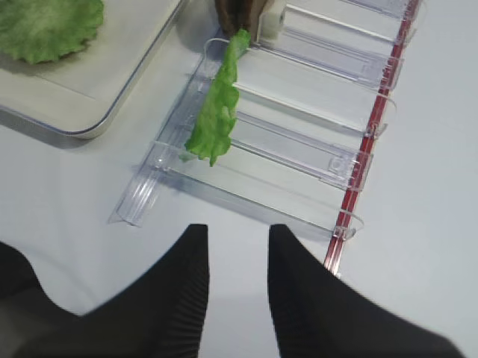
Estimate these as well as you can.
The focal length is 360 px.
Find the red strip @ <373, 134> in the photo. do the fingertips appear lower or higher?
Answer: Lower.
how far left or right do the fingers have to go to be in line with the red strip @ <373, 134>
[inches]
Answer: Right: 5.0 in.
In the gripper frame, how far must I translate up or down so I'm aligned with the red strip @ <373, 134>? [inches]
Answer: Down: 1.2 in.
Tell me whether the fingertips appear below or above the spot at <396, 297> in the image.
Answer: Above.
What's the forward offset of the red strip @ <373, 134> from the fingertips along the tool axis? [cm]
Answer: Around 23.1 cm.
